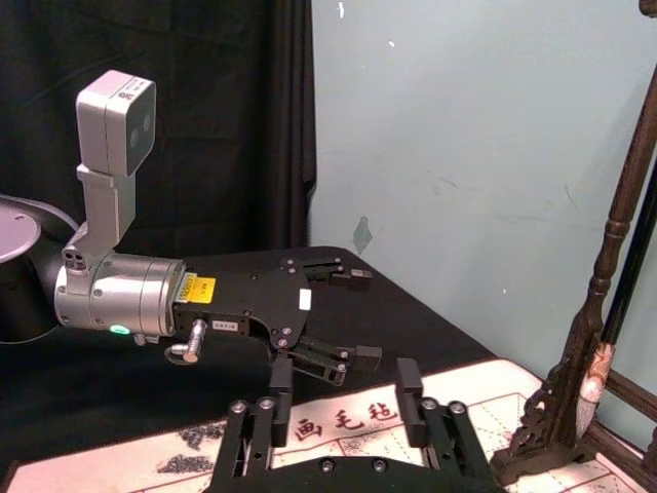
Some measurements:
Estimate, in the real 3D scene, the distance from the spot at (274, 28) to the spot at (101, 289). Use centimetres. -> roughly 74.1 cm
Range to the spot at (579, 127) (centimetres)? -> roughly 38.5 cm
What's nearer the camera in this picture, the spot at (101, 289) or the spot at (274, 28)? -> the spot at (101, 289)
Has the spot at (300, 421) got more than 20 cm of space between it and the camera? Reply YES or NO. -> YES
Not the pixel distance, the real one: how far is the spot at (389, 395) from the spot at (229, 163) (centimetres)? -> roughly 65.4 cm
